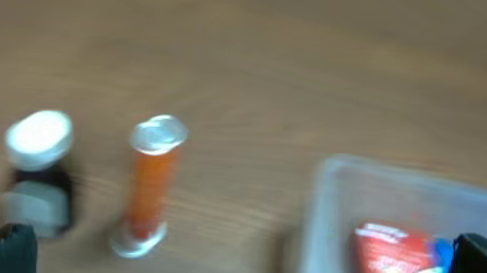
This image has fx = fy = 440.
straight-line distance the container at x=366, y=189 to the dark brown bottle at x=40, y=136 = 25.3 cm
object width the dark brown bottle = 4.1 cm
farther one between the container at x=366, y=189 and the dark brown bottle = The container
